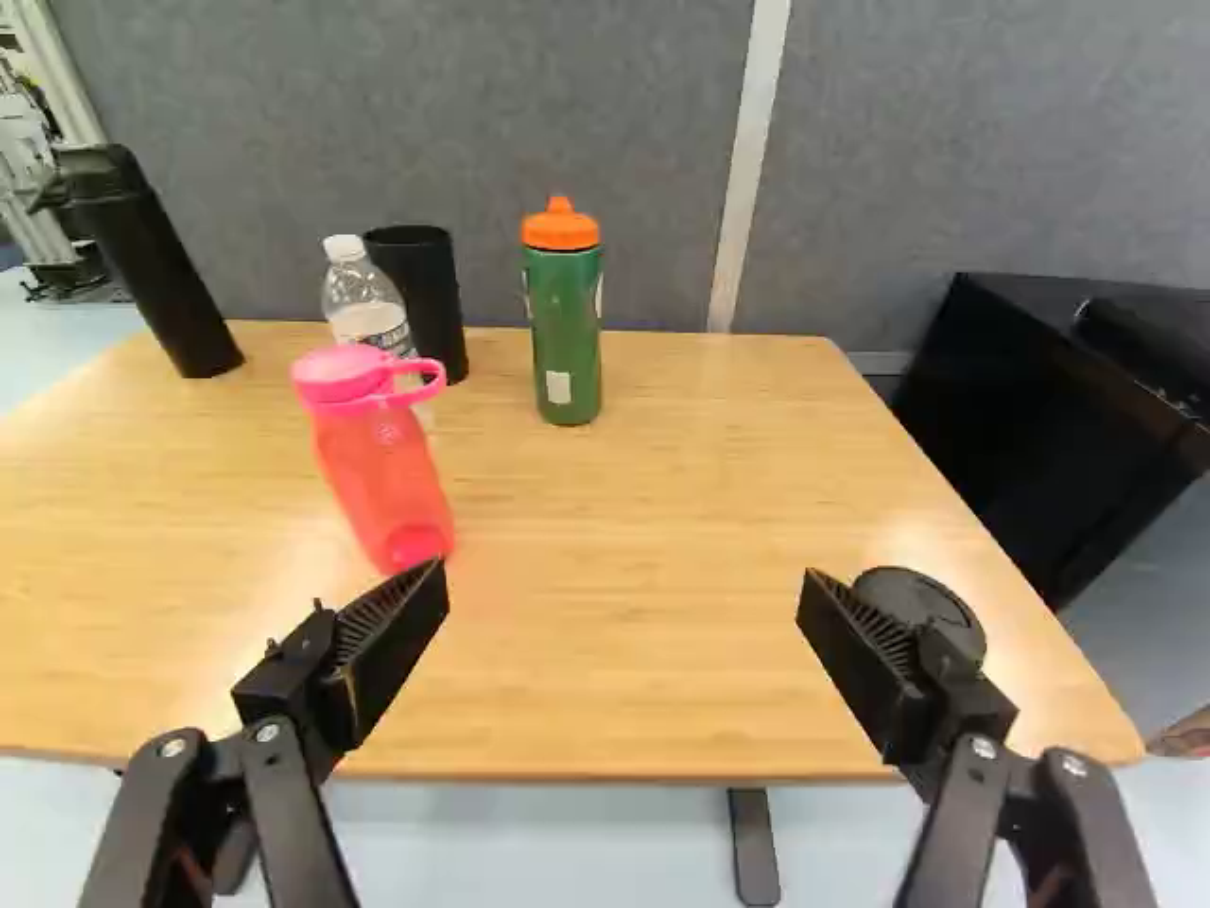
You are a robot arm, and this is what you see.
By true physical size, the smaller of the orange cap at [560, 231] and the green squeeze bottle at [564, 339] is the orange cap.
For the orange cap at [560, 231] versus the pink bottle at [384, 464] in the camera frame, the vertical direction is up.
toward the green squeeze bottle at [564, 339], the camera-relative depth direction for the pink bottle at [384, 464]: farther
